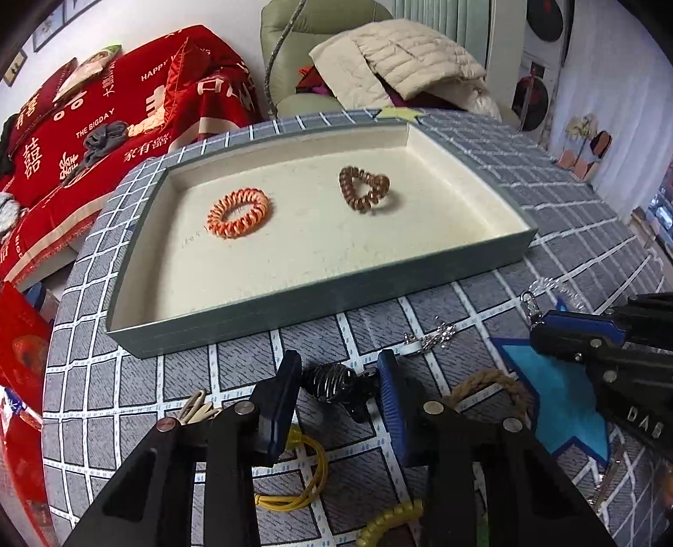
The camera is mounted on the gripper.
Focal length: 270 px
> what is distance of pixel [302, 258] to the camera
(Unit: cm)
17.9cm.
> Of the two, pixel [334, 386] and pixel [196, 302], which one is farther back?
Pixel [196, 302].
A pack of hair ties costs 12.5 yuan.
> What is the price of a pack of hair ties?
12.5 yuan
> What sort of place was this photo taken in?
It looks like a living room in a home, with a table in front of a sofa and an armchair.
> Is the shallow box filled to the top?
No, it's mostly empty.
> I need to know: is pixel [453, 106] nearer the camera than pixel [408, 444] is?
No.
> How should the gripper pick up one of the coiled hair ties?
Close gently on one side of the ring and lift it straight up so that it doesn't stretch or snag.
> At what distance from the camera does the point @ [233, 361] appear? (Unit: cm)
13.6cm.
